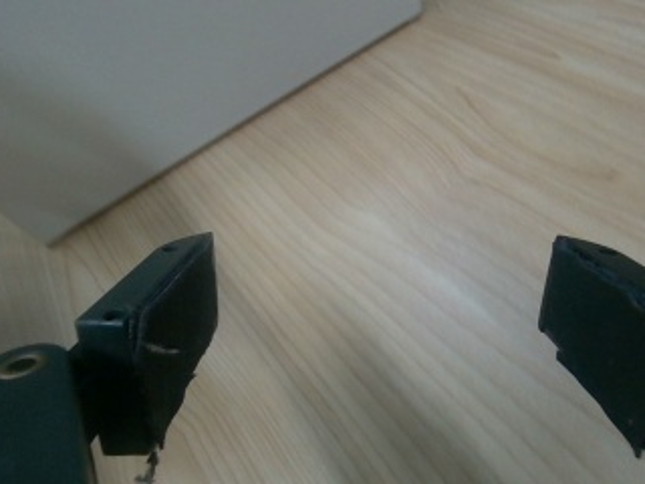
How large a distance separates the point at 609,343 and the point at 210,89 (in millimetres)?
224

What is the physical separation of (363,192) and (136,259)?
119 millimetres

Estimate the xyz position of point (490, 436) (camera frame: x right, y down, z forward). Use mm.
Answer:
(58, 67, 147)

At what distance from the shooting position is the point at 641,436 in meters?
0.07

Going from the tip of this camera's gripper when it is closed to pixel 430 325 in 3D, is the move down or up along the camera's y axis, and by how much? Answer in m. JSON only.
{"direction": "down", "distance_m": 0.027}

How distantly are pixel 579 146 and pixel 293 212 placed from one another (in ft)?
0.47

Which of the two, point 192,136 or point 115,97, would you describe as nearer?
point 115,97

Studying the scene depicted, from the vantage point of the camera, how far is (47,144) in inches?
8.28

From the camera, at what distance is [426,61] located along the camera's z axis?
0.27 m

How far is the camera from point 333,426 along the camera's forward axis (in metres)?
0.16

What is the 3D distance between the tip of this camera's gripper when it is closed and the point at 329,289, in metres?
0.08

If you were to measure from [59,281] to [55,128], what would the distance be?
0.07 metres

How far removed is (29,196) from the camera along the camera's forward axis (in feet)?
0.72

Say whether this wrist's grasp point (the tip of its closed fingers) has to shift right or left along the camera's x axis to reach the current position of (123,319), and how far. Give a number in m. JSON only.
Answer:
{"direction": "left", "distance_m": 0.041}

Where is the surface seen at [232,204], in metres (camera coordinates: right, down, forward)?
(-0.047, -0.020, 0.232)

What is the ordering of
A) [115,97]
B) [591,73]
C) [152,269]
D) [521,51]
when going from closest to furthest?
[152,269] < [115,97] < [591,73] < [521,51]

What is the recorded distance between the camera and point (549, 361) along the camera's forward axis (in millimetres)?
157

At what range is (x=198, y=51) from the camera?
0.738 ft

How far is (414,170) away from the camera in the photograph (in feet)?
0.73

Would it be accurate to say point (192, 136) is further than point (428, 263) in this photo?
Yes

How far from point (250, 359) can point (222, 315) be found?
2.6cm

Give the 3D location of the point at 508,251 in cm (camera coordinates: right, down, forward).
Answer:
(8.0, 0.4, 18.6)

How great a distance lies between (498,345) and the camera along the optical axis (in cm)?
16.4

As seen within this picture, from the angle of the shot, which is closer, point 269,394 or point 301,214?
point 269,394

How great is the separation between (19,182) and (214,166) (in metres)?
0.09

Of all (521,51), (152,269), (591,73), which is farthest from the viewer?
(521,51)

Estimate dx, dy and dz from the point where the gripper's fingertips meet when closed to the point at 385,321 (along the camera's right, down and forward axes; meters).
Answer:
(0.014, 0.026, 0.067)
